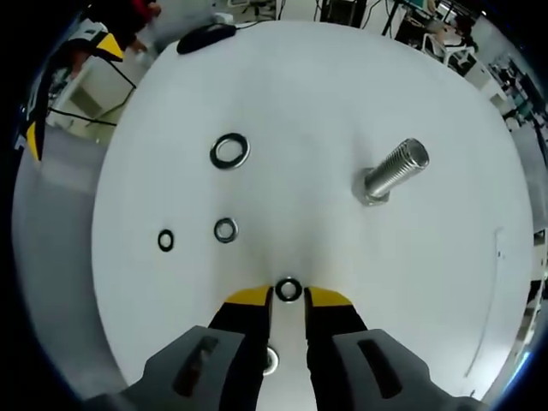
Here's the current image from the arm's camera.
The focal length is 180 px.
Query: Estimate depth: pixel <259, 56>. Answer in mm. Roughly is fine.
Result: 175 millimetres
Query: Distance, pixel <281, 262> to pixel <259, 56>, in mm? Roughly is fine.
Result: 245 millimetres
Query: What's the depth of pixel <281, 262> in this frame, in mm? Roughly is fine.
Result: 124 millimetres
